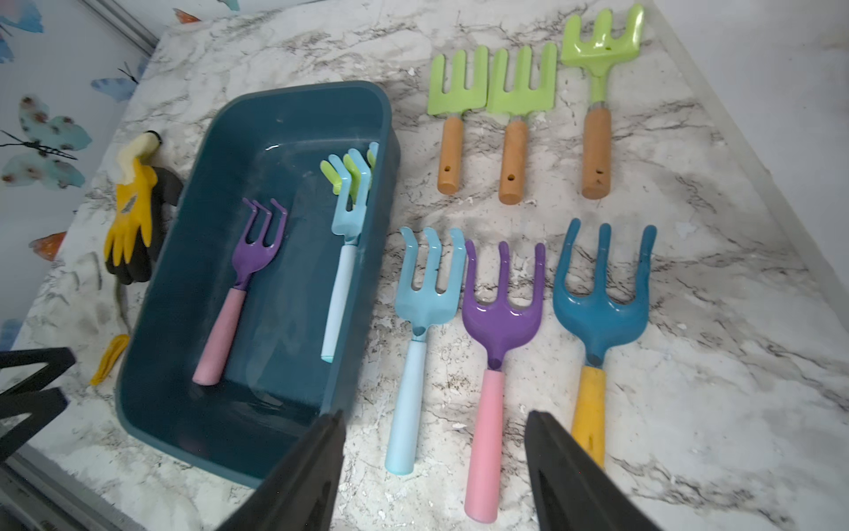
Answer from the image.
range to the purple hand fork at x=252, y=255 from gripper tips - 0.35m
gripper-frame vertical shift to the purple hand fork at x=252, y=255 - 0.07m down
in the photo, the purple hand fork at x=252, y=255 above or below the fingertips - above
